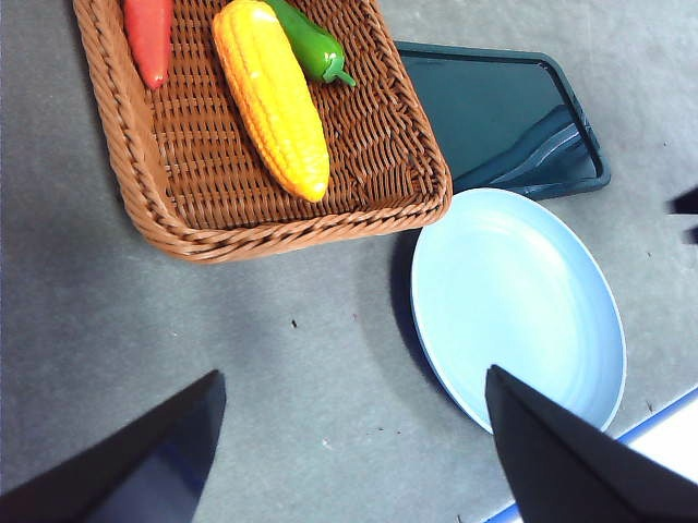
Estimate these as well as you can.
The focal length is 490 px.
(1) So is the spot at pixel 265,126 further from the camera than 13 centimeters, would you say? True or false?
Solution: true
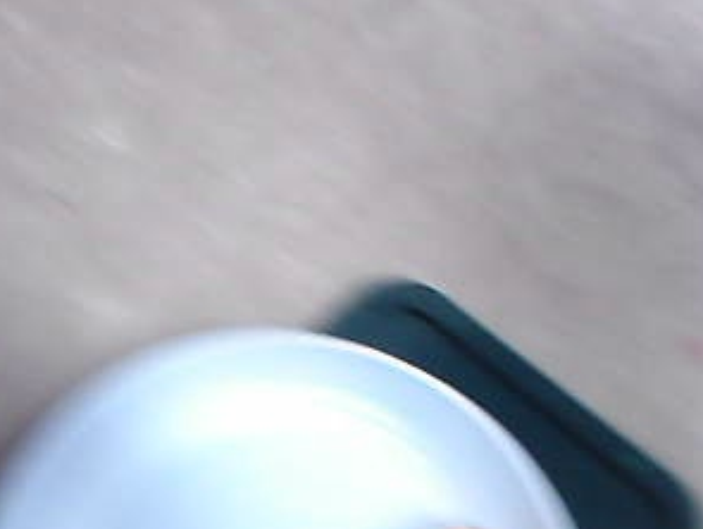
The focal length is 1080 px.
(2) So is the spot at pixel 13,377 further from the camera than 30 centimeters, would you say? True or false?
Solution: true
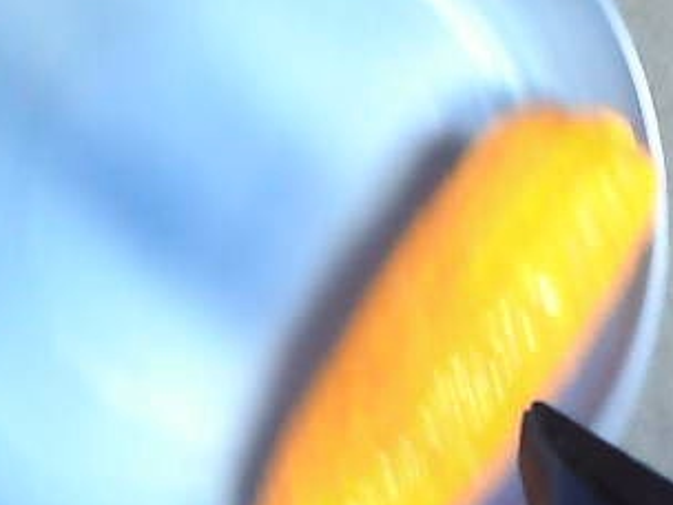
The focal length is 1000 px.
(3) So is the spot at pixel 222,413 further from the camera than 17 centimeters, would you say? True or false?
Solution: true
